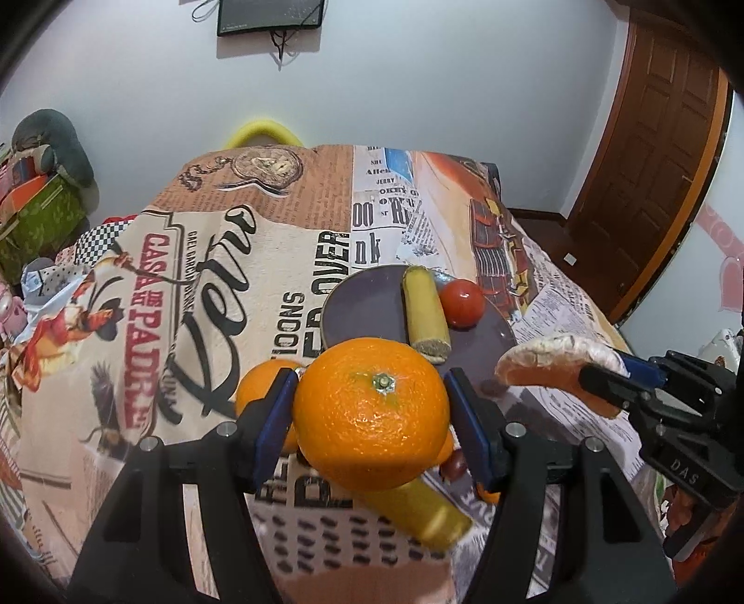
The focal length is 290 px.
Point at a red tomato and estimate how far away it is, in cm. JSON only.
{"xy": [463, 303], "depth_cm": 27.3}
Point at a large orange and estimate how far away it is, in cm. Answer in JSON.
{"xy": [370, 411], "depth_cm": 8.7}
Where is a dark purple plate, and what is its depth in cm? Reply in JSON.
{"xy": [365, 305], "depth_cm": 28.9}
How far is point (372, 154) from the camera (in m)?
0.52
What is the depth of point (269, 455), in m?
0.07
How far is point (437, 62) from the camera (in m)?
0.92
